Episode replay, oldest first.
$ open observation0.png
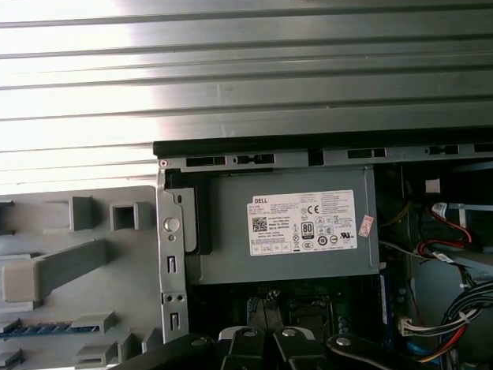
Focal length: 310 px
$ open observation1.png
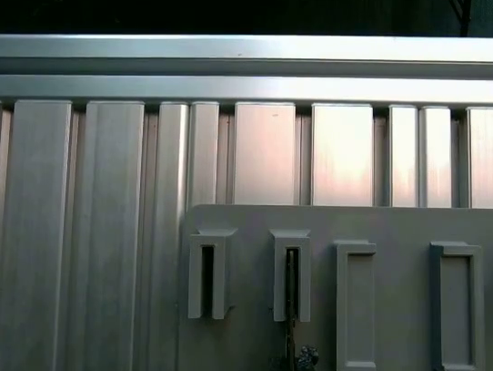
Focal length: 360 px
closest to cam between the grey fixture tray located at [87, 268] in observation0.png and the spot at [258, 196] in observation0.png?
the spot at [258, 196] in observation0.png

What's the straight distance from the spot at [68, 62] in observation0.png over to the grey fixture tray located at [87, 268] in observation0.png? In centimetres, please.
roughly 25.1 cm

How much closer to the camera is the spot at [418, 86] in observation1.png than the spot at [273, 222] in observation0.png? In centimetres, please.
4.0 cm

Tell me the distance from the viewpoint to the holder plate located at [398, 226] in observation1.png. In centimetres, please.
roughly 17.0 cm

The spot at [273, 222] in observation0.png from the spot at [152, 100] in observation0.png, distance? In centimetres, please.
roughly 24.5 cm

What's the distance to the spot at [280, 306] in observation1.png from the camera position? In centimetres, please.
roughly 14.7 cm

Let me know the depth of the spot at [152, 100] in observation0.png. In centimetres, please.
roughly 38.2 cm

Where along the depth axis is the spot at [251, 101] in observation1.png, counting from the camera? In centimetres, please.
roughly 18.6 cm

